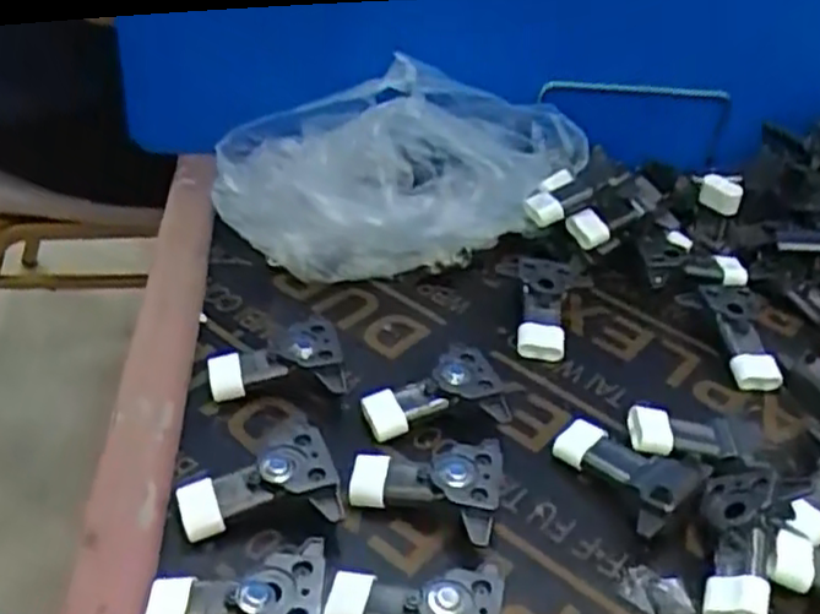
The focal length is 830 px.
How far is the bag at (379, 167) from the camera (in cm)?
49.4
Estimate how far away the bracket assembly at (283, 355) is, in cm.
41.6
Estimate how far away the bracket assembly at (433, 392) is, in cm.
40.6
